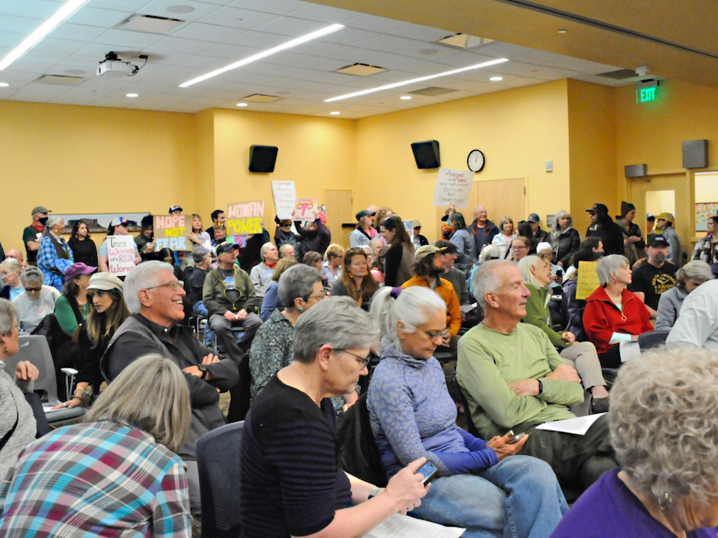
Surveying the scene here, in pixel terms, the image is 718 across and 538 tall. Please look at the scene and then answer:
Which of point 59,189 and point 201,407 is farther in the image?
point 59,189

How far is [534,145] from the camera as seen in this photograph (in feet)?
39.3

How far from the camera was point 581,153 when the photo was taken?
463 inches

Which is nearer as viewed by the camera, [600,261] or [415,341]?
[415,341]

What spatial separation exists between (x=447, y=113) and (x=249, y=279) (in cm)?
744

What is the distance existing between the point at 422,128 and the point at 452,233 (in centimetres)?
402

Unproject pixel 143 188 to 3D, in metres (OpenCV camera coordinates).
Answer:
(-4.13, -1.54, 13.42)

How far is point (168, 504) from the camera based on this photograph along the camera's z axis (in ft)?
6.16

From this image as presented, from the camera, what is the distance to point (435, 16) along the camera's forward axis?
20.3ft

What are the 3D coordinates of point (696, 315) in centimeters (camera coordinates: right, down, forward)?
(170, 23, 360)

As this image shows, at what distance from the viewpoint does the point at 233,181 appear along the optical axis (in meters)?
13.5

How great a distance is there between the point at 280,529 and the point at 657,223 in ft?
35.1

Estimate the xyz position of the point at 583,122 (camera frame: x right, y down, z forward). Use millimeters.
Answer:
(3714, -2436, 11808)

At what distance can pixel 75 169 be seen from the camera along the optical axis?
41.5 feet

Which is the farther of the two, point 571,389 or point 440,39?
point 440,39

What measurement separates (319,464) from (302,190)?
1297 cm

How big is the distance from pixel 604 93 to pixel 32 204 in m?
10.1

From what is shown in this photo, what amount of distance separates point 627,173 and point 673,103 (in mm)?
1333

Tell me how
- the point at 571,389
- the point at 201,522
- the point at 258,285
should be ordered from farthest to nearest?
the point at 258,285 > the point at 571,389 > the point at 201,522

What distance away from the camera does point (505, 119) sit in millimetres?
12378

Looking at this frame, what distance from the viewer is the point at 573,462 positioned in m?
2.82

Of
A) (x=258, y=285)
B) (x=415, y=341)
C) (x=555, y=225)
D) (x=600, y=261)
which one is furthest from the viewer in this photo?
(x=555, y=225)

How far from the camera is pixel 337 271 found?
26.5 ft
